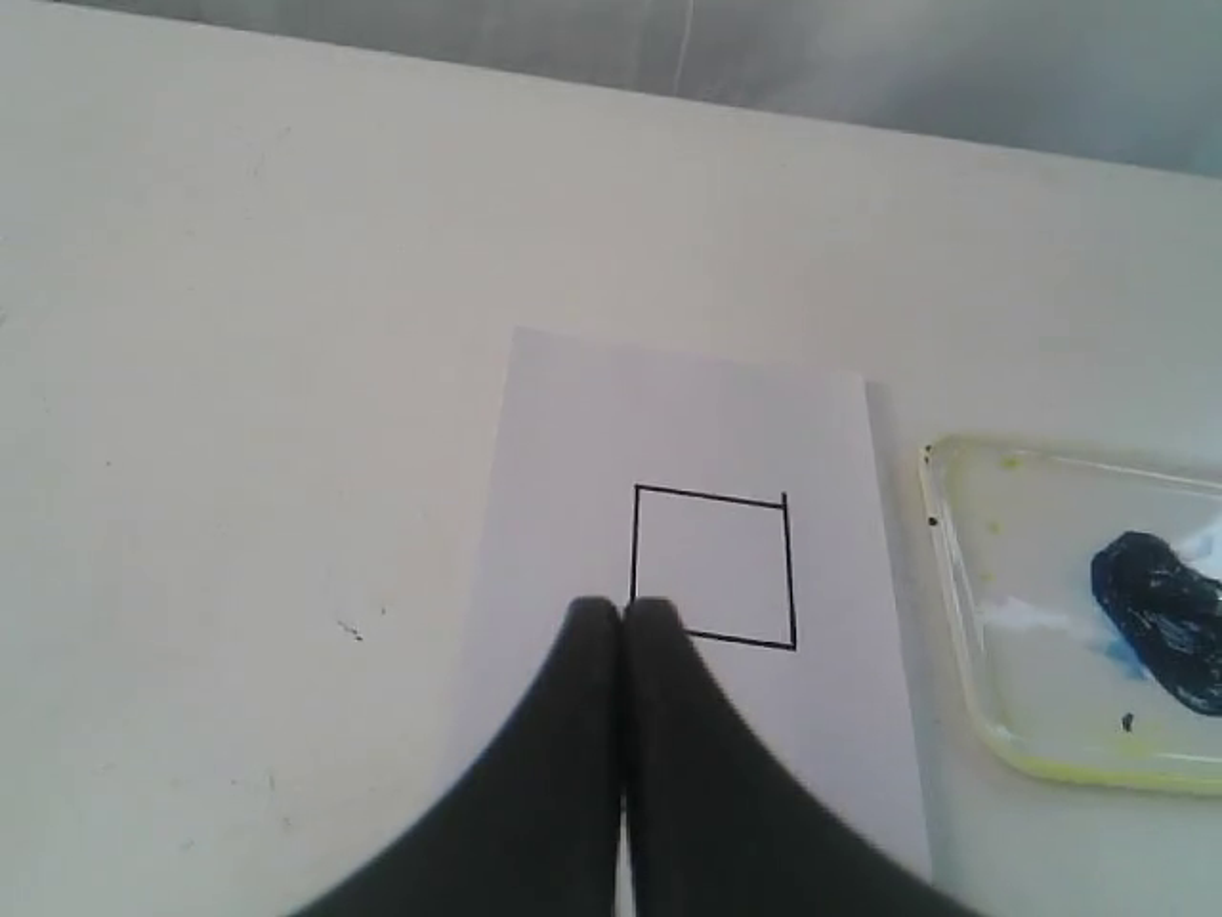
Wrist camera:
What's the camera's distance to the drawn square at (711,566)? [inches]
18.7
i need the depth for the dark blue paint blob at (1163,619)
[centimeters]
49.2
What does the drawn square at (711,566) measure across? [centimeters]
8.1
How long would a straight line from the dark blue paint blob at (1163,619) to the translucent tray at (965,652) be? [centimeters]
11.4
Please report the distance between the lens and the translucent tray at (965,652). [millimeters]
467
